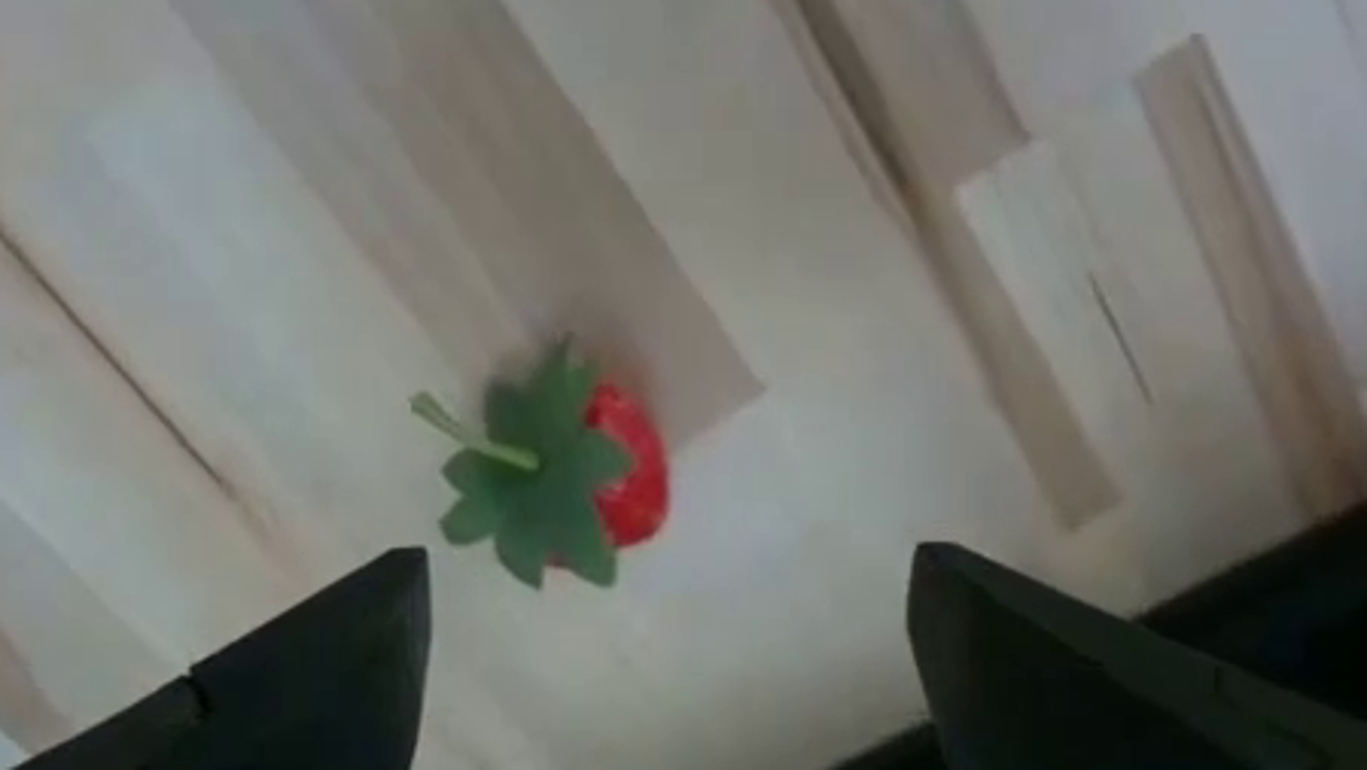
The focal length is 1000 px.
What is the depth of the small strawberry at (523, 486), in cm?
19.9
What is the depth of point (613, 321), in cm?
17.7
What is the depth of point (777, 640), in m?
0.201
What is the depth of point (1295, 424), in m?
0.177
